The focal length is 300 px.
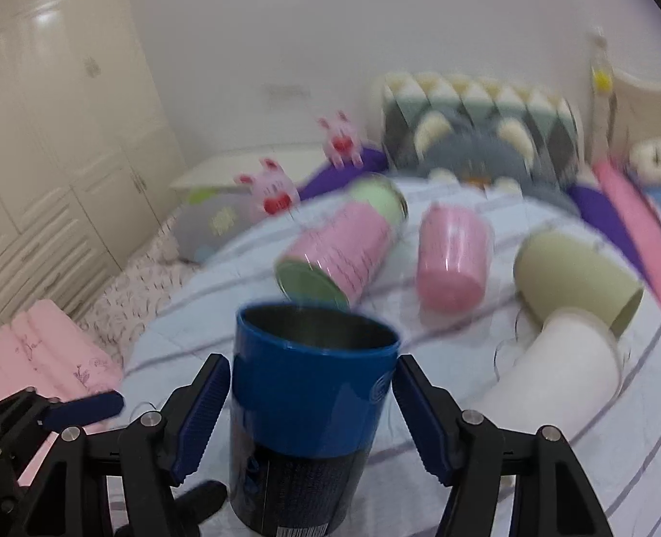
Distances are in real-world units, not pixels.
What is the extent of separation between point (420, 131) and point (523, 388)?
83.8cm

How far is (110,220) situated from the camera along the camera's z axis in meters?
1.361

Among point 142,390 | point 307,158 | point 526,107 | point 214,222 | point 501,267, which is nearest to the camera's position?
point 142,390

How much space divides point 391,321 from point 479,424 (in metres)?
0.156

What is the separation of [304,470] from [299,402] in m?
0.031

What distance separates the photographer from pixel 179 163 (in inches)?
67.61

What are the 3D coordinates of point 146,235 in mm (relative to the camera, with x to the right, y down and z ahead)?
(-1149, -220, 1608)

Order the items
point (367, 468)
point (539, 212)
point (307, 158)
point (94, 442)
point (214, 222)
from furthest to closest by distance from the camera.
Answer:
point (307, 158) > point (214, 222) > point (539, 212) > point (367, 468) > point (94, 442)

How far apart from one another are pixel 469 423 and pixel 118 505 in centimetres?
23.6

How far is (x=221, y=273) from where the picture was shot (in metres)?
0.305

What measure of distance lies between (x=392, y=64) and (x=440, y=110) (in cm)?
32.7

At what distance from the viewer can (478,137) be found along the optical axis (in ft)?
2.252

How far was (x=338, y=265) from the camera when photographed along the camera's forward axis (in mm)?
204

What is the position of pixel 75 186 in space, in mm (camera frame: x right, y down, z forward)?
(-1349, -471, 1112)

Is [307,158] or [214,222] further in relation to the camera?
[307,158]

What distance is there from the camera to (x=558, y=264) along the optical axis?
0.166 meters

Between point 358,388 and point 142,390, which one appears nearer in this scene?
point 358,388

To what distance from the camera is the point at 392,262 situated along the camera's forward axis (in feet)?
0.904

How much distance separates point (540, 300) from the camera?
0.597 feet

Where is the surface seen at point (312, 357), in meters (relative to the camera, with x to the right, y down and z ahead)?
(-0.005, 0.026, 0.086)

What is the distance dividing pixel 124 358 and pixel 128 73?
1.607m

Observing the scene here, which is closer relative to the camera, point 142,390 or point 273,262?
point 142,390

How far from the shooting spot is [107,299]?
3.344ft
